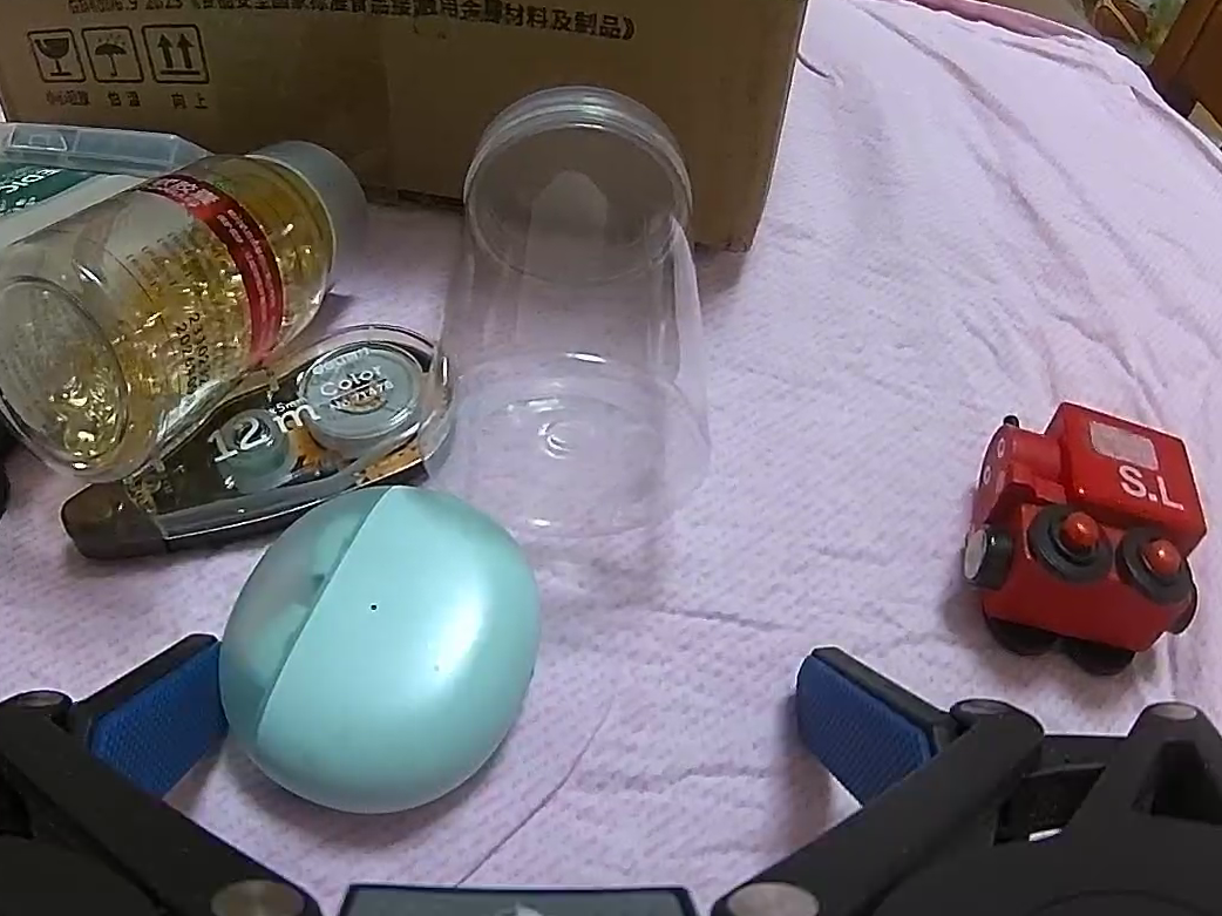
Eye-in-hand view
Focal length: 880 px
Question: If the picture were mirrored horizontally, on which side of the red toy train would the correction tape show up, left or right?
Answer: right

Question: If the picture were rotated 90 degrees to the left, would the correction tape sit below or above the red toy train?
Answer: below

